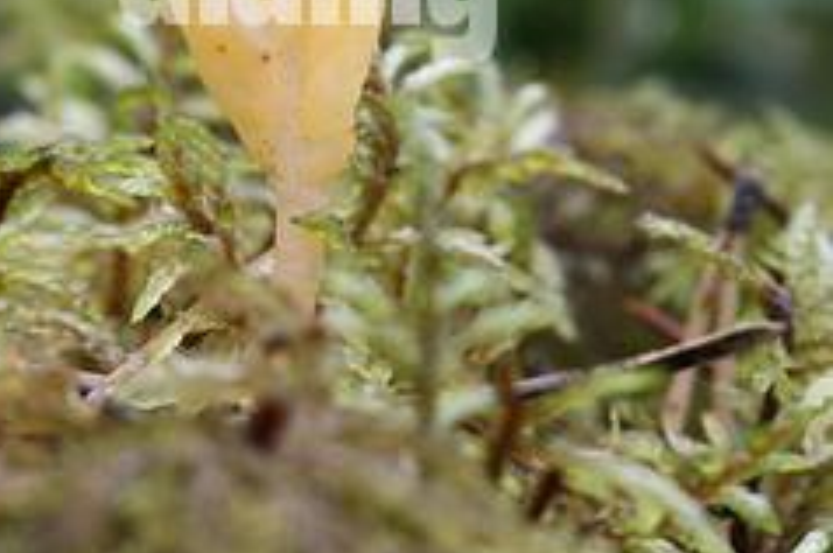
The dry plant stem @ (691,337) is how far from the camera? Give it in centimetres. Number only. 32.6
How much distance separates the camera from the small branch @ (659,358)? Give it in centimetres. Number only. 28.4
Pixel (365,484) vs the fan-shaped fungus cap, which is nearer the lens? pixel (365,484)
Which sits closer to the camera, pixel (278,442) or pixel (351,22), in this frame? pixel (278,442)
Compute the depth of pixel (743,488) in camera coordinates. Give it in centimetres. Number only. 28.8
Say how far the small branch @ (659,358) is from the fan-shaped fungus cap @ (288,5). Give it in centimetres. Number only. 4.2
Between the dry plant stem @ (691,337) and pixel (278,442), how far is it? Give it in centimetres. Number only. 9.1
